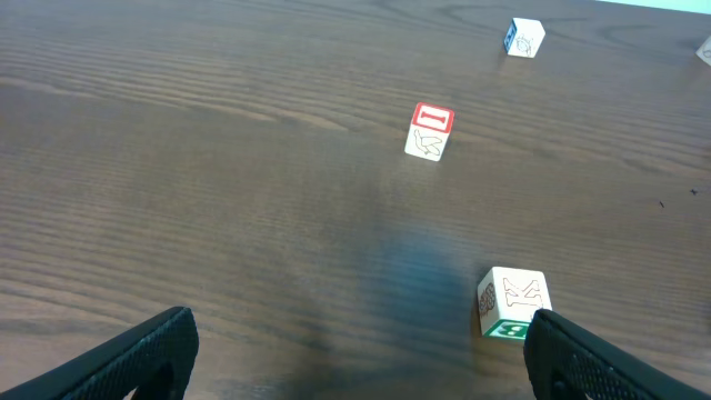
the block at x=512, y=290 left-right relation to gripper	right
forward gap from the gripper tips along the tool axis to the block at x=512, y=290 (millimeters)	84
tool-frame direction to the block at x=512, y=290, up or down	down
